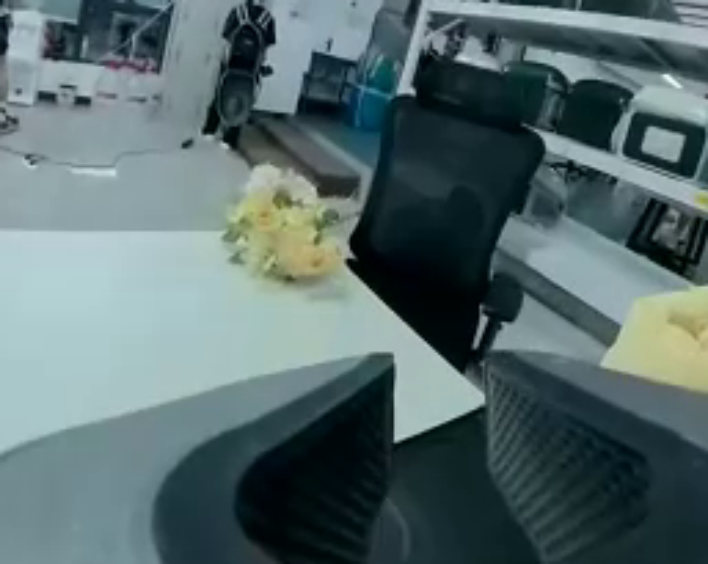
Q: Please report the distance between the lens and the spot at pixel [89, 160]. In feet, please.
A: Approx. 8.8 ft
Q: Tell me how far into the scene the spot at pixel [152, 119] sits, measured from the camera. In feet, please.
A: Approx. 12.2 ft
Q: Which lies at a shorter distance from the camera: the spot at pixel [466, 26] or the spot at pixel [640, 127]?
A: The spot at pixel [640, 127]
Q: Compare the depth of the spot at pixel [315, 163] and the spot at pixel [538, 144]; which is closer to the camera?
A: The spot at pixel [538, 144]
Q: Estimate the distance that separates the spot at pixel [466, 26] and the spot at pixel [315, 163]. In feet, please.
A: Approx. 5.9 ft
Q: How far off is the spot at pixel [571, 246] from whoever took this picture (feet)?
A: Approx. 5.0 ft
Q: Using depth, how far is the spot at pixel [538, 144] from the spot at pixel [152, 119] (feet)?
A: Approx. 12.5 ft
